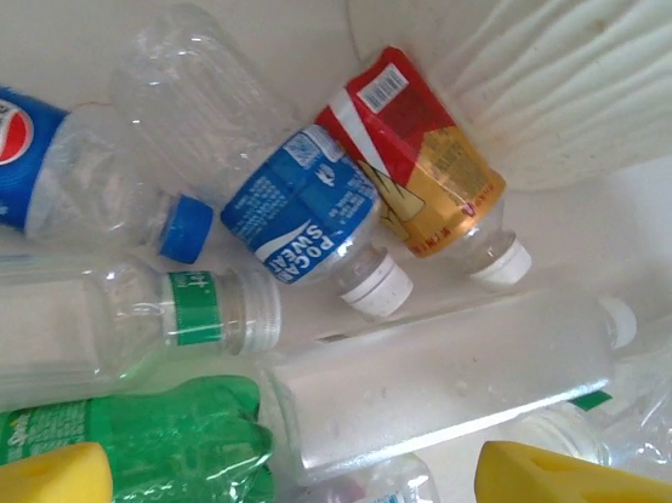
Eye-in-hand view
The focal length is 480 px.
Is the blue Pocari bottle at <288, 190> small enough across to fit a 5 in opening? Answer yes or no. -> Yes.
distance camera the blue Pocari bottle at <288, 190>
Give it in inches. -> Approximately 7.7 in.
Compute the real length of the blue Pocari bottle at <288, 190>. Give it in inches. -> Approximately 6.4 in.
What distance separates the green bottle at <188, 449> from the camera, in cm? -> Approximately 18.2 cm.
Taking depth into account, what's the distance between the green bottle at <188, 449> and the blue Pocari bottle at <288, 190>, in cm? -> Approximately 10.9 cm.
